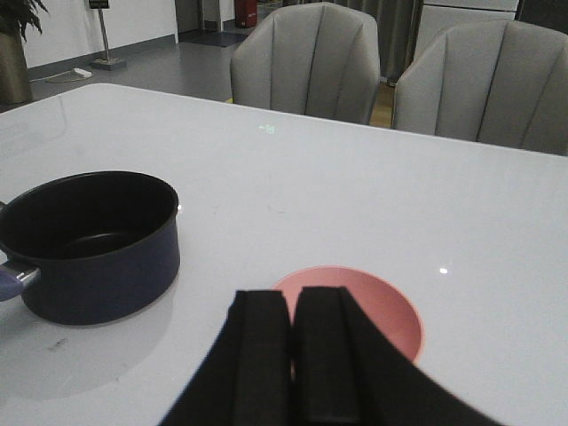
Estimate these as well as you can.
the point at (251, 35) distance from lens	1289 millimetres
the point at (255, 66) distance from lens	1293 millimetres
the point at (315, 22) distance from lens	1277 millimetres
